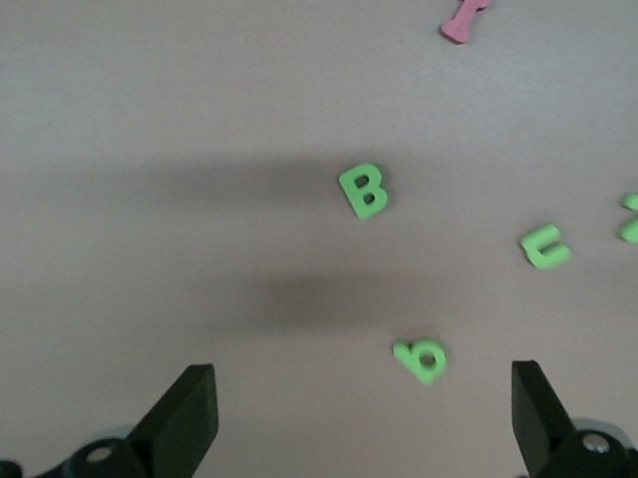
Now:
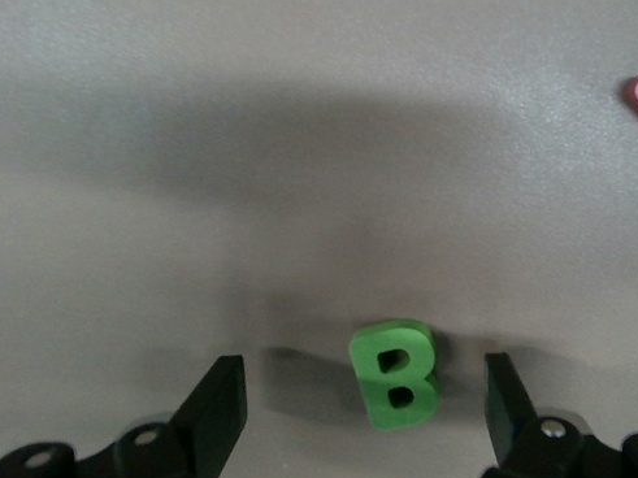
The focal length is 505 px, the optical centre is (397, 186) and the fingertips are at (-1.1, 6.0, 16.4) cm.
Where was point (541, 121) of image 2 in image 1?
[407, 53]
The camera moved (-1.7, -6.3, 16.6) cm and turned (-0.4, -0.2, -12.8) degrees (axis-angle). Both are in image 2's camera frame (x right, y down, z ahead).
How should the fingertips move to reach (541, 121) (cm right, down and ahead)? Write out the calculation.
In image 1: (407, 53)
Lens distortion: small
Corrected for the turn = (407, 53) rotated by (0.4, 0.2, 12.8) degrees = (438, 55)
Shift in x = 438 - 541 = -103 px
Pixels from centre = 438 - 397 = 41 px
Depth = (focal length * move right - pixels from centre * move ahead) / shift = (505 * (-1.7) - 41 * 16.6) / (-103) = (-858.5 - 680.6) / (-103) = -1539.1 / (-103) = 14.9 cm
Right of the camera = (x - centre x) * depth / focal length = (541 - 397) * 14.9 / 505 = 4.2 cm
Down from the camera = (y - centre y) * depth / focal length = (121 - 186) * 14.9 / 505 = -1.9 cm
From the fingertips = (right, down, depth) - fingertips = (4.2, -1.9, 14.9) - (-1.1, 6.0, 16.4) = (5.3, -7.9, -1.5) cm
If I closed now, would that point be between the fingertips? no
